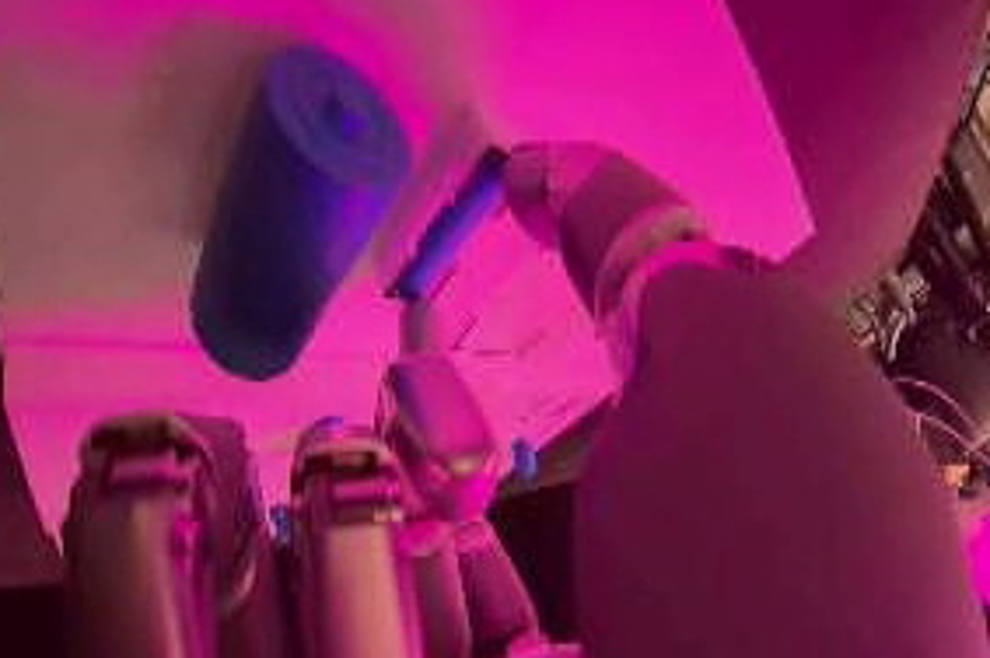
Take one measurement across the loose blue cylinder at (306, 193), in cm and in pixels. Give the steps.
True size ≈ 6.3 cm
Opposite edges: (235, 372), (356, 70)
Size in pixels = √((356 - 235)² + (372 - 70)²) = 325 px
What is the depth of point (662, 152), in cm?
16.4
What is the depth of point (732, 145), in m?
0.18
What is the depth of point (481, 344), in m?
0.21
